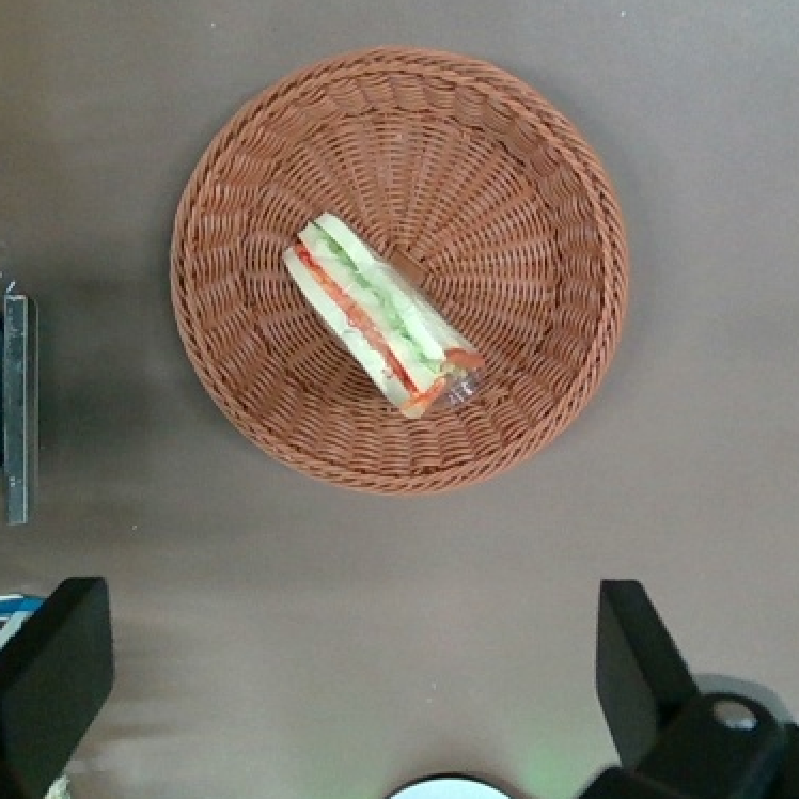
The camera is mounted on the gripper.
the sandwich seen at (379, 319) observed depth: 0.498 meters
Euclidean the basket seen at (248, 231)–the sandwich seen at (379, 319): 0.129 meters
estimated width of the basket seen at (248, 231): 0.292 meters
